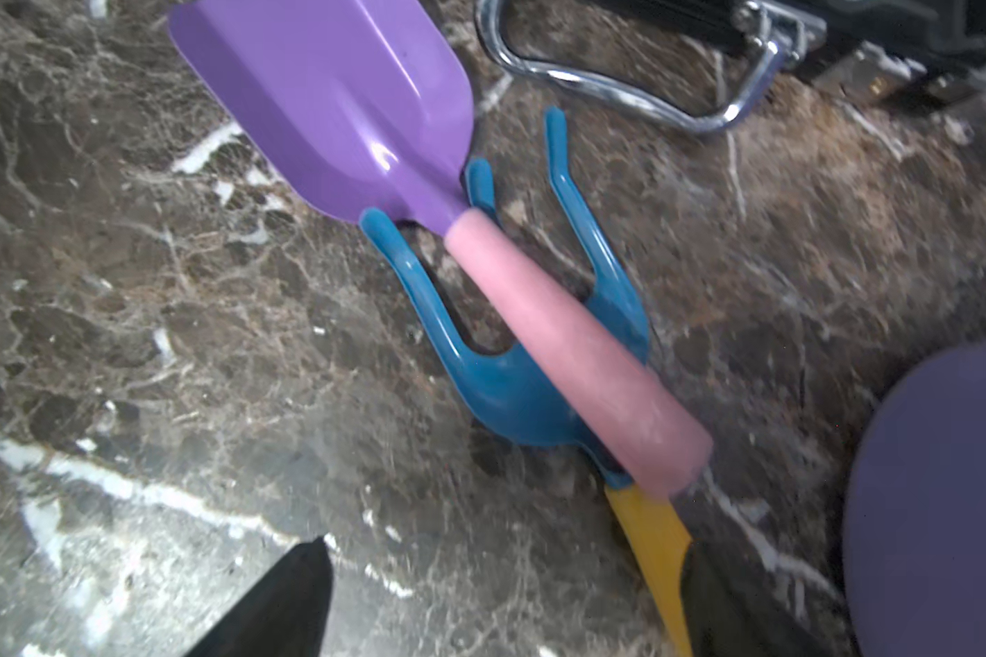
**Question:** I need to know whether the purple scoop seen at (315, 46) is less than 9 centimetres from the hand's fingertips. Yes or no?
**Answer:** no

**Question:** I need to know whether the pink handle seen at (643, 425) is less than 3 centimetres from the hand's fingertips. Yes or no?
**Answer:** no

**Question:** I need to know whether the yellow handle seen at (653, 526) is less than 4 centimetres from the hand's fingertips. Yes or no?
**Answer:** no

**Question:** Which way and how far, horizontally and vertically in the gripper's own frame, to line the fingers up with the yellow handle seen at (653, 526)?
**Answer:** right: 4.8 centimetres / down: 4.1 centimetres

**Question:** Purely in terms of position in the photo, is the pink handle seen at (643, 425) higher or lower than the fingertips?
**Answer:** higher

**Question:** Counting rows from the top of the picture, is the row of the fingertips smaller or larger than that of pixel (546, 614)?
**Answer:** smaller

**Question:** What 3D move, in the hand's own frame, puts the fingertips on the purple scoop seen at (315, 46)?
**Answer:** left: 6.3 centimetres / up: 8.7 centimetres / forward: 11.0 centimetres

